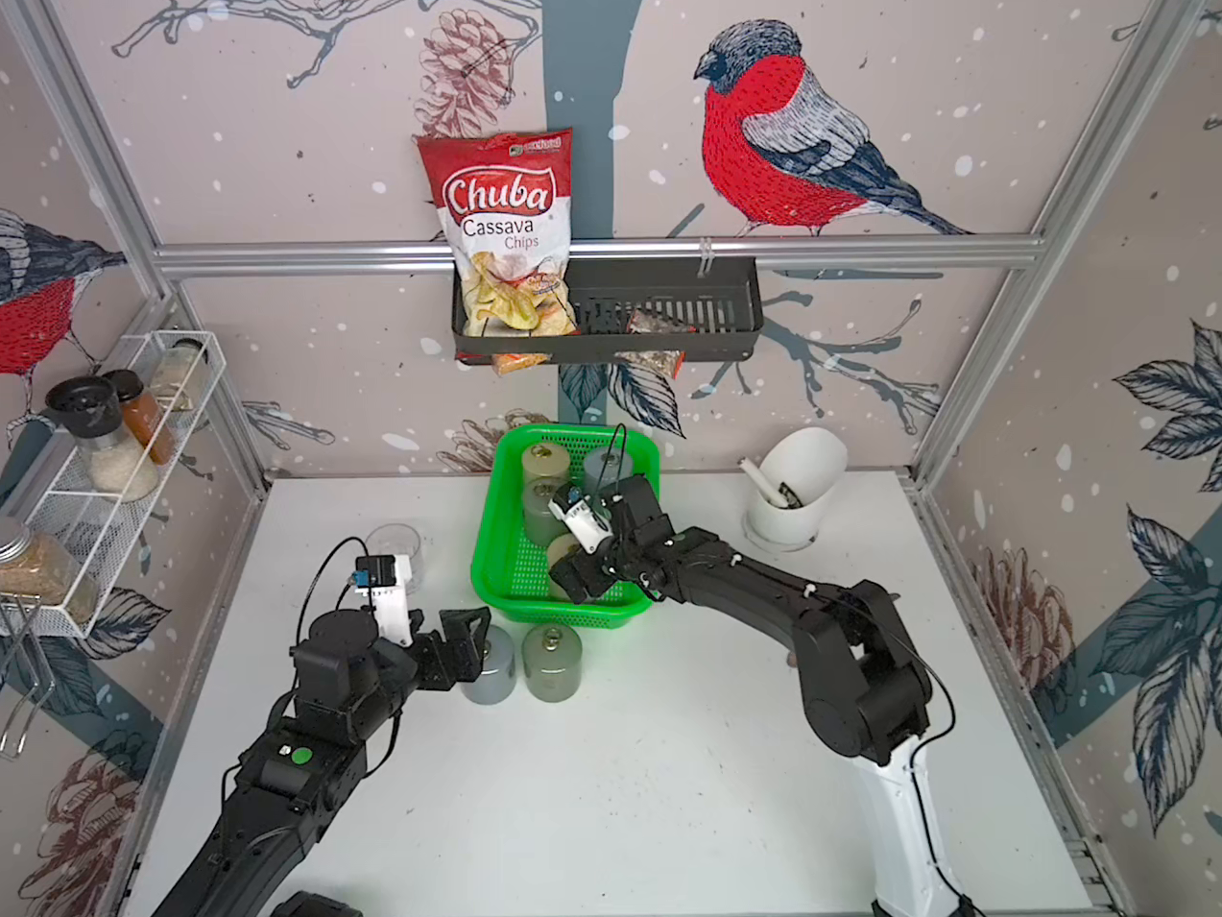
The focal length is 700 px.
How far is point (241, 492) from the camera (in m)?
1.242
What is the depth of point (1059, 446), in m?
0.939
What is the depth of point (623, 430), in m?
1.190
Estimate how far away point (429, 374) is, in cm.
112.6
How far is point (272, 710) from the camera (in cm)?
58.9
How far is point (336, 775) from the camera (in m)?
0.549
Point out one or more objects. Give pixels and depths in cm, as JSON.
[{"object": "pale spice jar", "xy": [176, 374], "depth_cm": 86.4}, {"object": "white utensil holder cup", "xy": [805, 465], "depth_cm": 106.9}, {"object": "white wire spice rack", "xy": [99, 468], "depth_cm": 74.6}, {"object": "orange spice bottle", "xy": [142, 418], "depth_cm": 76.4}, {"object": "red cassava chips bag", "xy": [510, 213], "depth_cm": 83.1}, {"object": "black lid spice jar", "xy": [87, 407], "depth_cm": 69.1}]
